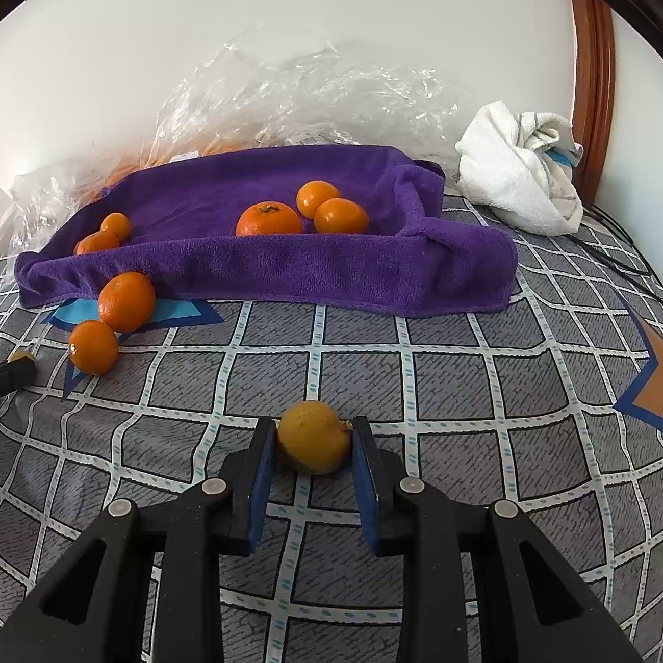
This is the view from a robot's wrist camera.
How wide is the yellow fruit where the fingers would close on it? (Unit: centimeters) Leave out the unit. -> 2.6
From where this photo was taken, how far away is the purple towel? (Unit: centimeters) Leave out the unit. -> 16.4
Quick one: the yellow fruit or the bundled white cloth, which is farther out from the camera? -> bundled white cloth
